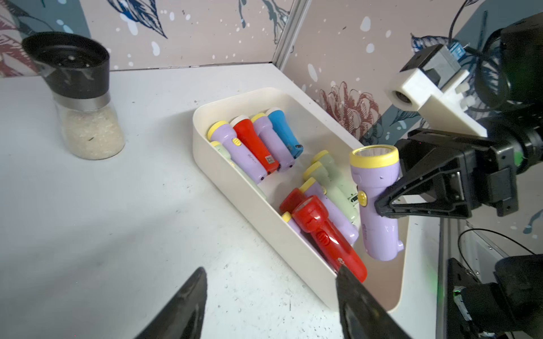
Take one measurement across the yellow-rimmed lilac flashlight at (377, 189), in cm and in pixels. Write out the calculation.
Real size ≈ 12.3 cm
Edges: (372, 145), (386, 261)
Size in pixels = √((386 − 372)² + (261 − 145)²) = 117 px
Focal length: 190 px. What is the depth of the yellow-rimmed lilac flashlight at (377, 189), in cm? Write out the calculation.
Depth = focal length × real size / size in pixels = 190 × 12.3 / 117 = 20.0 cm
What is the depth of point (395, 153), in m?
0.185
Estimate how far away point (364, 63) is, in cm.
58.8
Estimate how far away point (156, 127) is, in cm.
33.5
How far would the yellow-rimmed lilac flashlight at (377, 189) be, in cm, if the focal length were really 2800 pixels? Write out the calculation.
Depth = focal length × real size / size in pixels = 2800 × 12.3 / 117 = 294.4 cm
